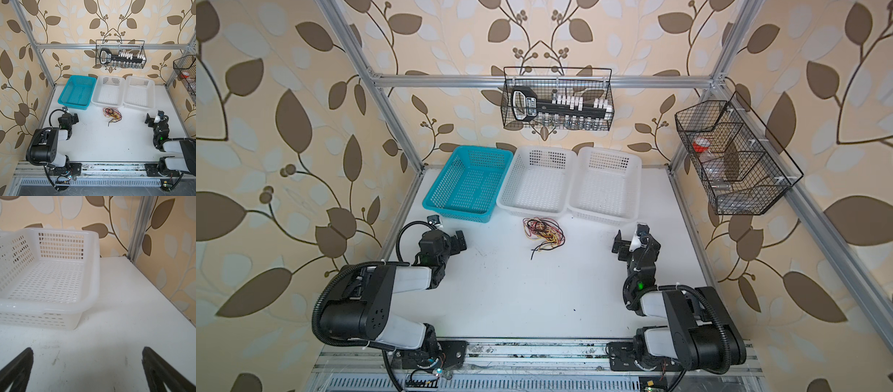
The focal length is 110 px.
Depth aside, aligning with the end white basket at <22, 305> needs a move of 7.4 centimetres to the left and 1.8 centimetres up.
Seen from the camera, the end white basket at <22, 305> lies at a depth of 12.5 centimetres.
